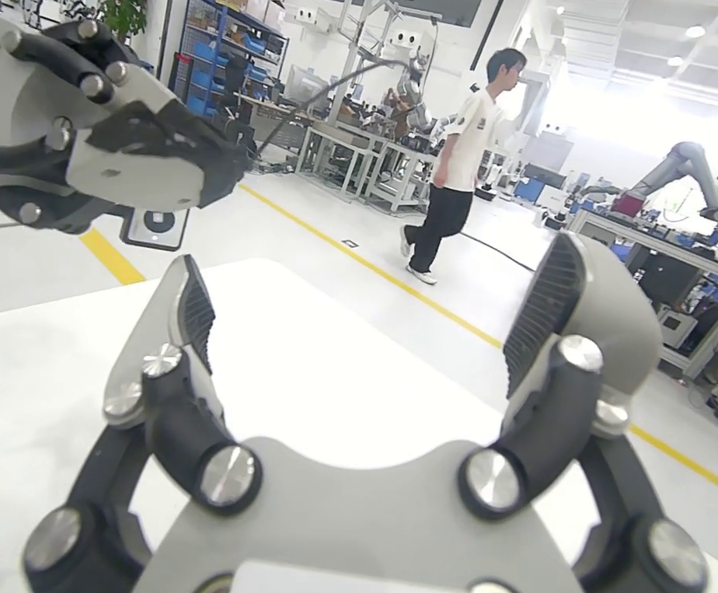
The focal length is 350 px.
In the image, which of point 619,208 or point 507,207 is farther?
point 507,207

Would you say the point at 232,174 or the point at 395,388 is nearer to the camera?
the point at 232,174

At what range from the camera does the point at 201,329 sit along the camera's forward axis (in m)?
0.102

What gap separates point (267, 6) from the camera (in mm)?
3921

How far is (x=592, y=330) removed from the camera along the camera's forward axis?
81 millimetres

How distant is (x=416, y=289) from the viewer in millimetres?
2567

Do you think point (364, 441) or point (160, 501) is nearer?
point (160, 501)

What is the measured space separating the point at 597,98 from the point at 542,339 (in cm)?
753.4

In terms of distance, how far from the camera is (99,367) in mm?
409

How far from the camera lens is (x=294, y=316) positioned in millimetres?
616

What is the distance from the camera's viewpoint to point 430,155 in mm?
3739

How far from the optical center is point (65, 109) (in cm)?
12.3

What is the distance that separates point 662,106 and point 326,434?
7.488 metres

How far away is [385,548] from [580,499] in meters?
0.582

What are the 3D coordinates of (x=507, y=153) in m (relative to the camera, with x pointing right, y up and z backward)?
(2.707, 2.629, -5.873)

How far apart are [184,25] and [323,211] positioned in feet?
10.578

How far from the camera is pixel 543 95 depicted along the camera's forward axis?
5466 millimetres

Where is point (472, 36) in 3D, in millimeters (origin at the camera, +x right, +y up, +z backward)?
(1957, 4441, -5141)

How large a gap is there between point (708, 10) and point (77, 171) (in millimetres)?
7003

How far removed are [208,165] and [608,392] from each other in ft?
0.448

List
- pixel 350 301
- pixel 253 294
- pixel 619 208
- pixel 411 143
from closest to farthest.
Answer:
1. pixel 253 294
2. pixel 350 301
3. pixel 619 208
4. pixel 411 143

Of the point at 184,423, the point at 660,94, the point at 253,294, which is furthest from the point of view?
the point at 660,94

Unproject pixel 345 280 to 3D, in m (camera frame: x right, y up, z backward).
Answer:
(-0.086, 0.128, -2.285)
